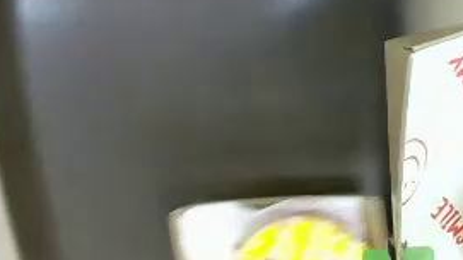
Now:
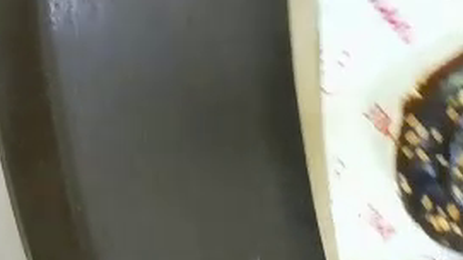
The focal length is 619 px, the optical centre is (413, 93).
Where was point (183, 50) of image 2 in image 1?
[91, 2]
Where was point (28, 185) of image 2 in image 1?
out of view
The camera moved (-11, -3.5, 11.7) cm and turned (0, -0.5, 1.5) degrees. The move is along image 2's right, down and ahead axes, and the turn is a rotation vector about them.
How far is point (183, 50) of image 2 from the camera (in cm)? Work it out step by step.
Match in image 1: (91, 2)
Lens distortion: too large to triangulate
Depth by eye ~ 24.1 cm
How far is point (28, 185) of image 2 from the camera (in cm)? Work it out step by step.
Match in image 1: out of view, so can't triangulate
Depth by eye ~ 23.4 cm
